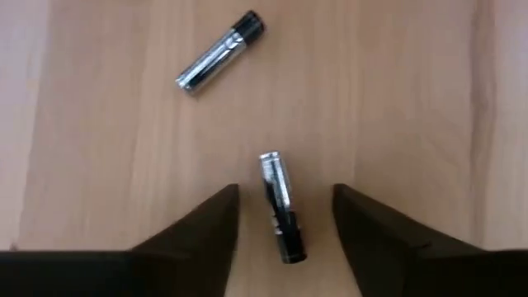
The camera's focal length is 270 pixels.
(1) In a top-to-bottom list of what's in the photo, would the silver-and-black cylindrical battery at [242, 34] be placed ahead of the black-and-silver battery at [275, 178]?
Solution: yes
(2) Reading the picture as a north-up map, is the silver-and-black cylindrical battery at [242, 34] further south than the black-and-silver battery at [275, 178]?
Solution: no
